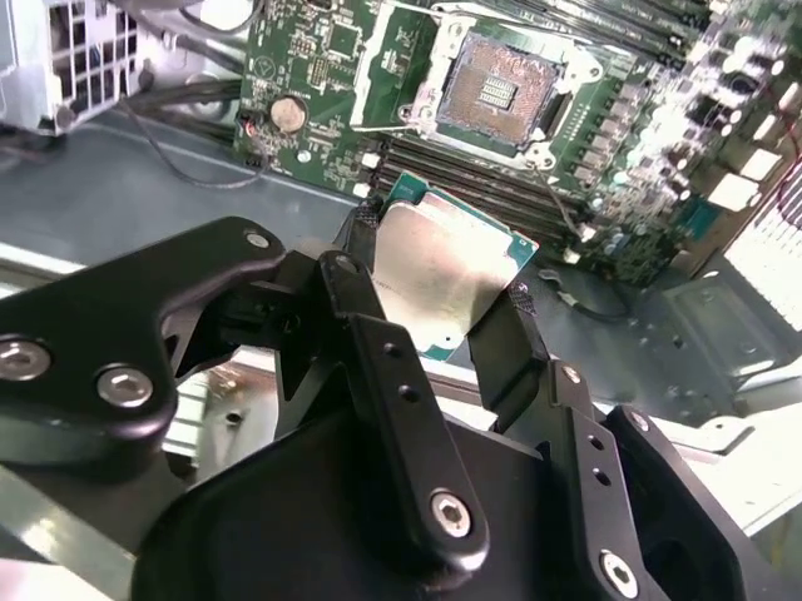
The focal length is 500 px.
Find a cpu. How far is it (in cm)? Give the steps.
Location: (432, 294)
Edges: (376, 238), (490, 306)
Apparent size = √((490 − 376)² + (306 − 238)²) = 133 px
True size ≈ 4.0 cm
Distance from the camera = focal length × true size / apparent size = 500 × 4.0 / 133 = 15.0 cm
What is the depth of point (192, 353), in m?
0.099
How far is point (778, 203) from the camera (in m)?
0.275
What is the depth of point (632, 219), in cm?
33.2
